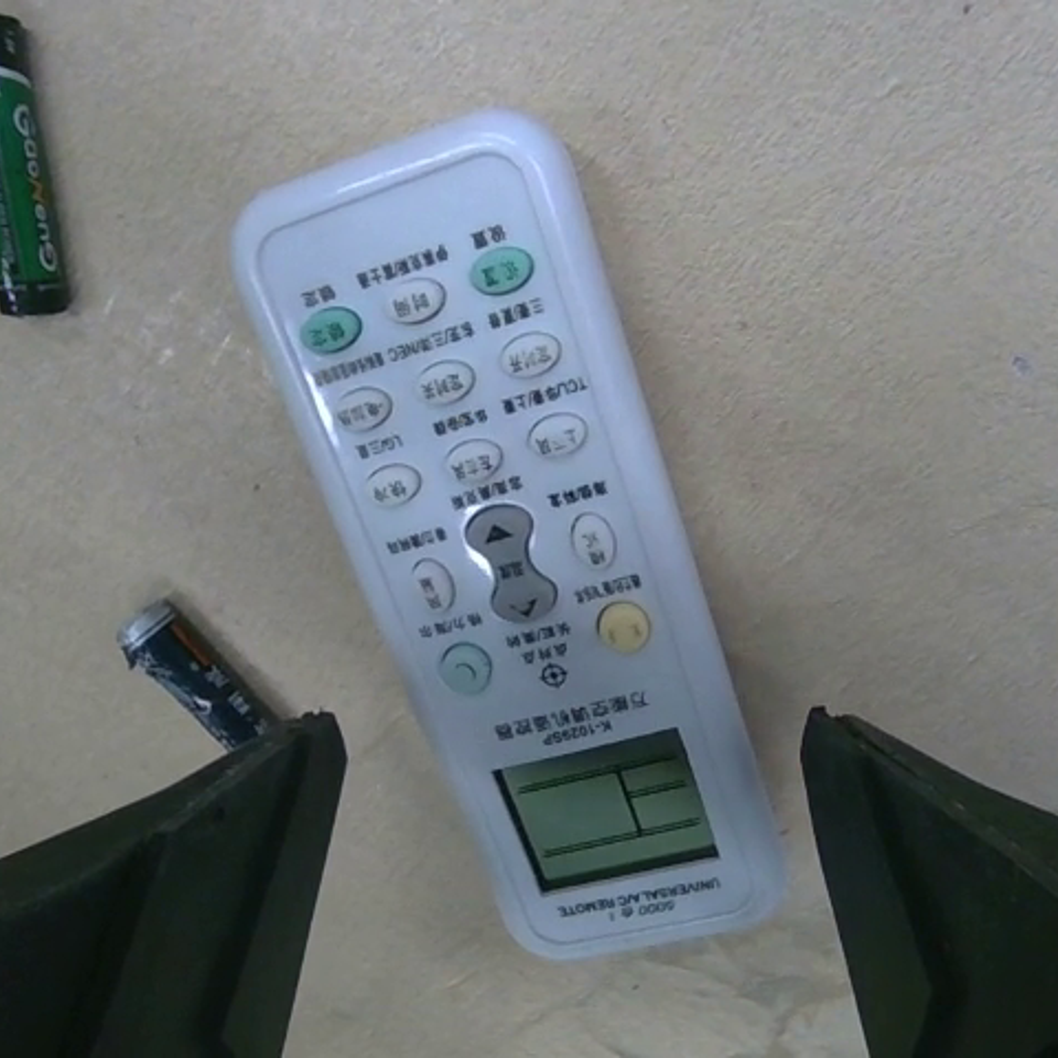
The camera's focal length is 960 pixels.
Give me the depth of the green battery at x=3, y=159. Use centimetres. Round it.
It's 14 centimetres away.
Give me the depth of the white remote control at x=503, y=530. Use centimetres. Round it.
It's 14 centimetres away.
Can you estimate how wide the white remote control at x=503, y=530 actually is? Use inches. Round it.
About 2 inches across.
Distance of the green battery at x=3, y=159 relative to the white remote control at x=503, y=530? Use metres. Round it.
Straight line: 0.09 metres.
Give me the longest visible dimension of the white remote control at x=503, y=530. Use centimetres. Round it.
My estimate is 13 centimetres.
